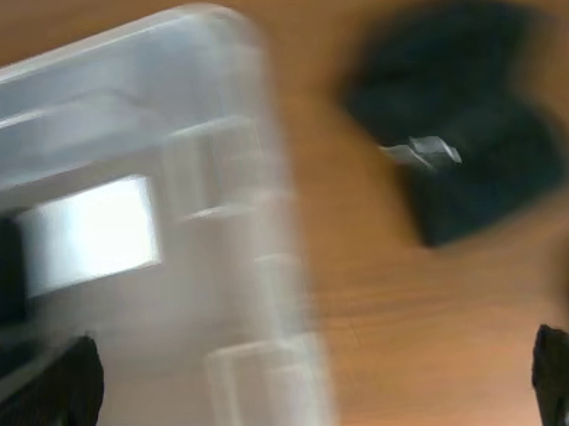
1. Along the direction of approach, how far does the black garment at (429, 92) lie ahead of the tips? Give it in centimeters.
27.5 centimeters.
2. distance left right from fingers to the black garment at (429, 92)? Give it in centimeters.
Right 9.5 centimeters.
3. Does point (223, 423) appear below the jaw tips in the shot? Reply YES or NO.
YES.
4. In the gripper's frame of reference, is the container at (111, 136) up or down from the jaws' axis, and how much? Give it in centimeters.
Down 4.3 centimeters.
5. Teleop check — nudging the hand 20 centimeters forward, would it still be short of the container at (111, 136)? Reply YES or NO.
YES.
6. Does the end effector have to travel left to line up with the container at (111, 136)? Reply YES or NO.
YES.
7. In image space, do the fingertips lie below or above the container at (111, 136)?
Below.
